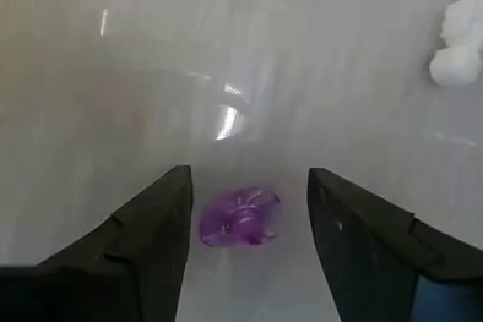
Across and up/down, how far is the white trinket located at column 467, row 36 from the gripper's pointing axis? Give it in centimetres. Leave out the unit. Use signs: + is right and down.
(6.6, -3.7)

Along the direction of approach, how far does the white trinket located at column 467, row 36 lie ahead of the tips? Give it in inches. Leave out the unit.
0.9

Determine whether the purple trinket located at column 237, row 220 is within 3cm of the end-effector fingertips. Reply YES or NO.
YES

